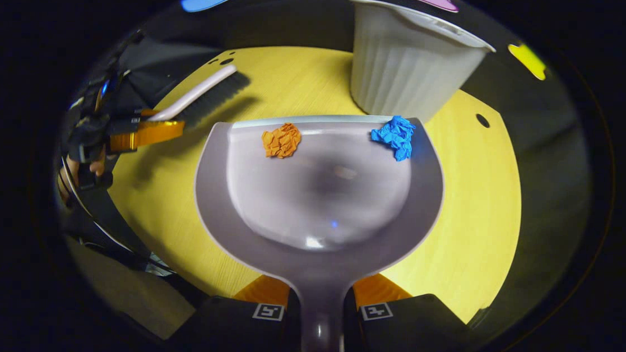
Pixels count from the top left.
estimated depth of point x=200, y=239 - 22.3 centimeters
camera depth of point x=279, y=99 - 31.3 centimeters
greater camera distance (point x=325, y=172, point x=236, y=96) - point x=236, y=96
farther one between point x=404, y=176 and point x=407, y=253 - point x=404, y=176
point x=407, y=253 / point x=200, y=239 distance - 27.6 centimeters
point x=246, y=248 camera depth - 11.7 centimeters
